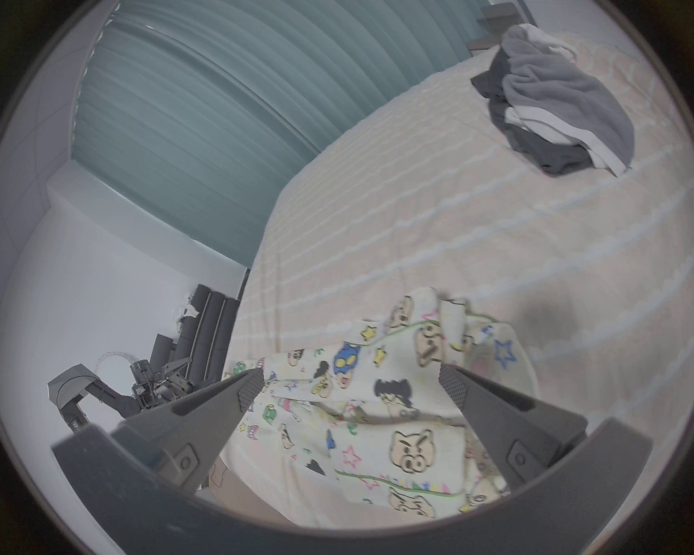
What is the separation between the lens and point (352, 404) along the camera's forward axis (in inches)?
8.78

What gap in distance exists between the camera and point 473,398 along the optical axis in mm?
64

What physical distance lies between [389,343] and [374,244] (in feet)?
0.630

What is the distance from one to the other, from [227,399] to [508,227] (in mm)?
298

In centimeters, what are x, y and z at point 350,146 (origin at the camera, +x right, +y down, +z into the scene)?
(1.3, -57.2, 71.3)

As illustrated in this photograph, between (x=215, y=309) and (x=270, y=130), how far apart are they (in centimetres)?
178.3

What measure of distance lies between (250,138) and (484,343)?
1.635m

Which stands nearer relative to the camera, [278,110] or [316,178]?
[316,178]

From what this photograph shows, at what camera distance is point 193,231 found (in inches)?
65.54

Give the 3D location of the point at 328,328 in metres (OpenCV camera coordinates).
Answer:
(-0.032, 0.089, 0.316)

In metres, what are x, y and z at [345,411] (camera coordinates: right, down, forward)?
(-0.002, 0.183, 0.223)

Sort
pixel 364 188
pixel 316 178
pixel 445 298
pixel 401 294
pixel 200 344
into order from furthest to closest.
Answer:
pixel 200 344
pixel 316 178
pixel 364 188
pixel 401 294
pixel 445 298

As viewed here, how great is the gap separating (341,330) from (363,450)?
17.3 cm

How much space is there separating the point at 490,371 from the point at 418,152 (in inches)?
17.51

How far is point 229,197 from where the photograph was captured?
4.809 feet

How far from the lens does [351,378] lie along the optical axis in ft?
0.692

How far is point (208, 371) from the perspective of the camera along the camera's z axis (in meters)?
1.459

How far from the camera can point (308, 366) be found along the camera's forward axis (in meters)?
0.297

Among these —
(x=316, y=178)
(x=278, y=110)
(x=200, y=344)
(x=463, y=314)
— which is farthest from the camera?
(x=200, y=344)

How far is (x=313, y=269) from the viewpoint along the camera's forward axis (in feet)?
1.426

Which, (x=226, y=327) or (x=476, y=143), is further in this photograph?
(x=226, y=327)

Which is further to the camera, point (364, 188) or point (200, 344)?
point (200, 344)

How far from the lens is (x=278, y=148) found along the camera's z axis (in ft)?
3.781
